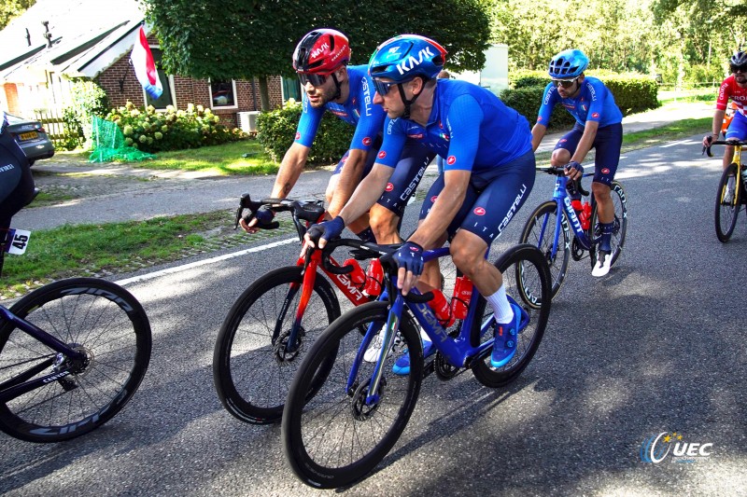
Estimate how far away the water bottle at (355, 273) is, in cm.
362.7
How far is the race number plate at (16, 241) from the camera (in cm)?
314.3
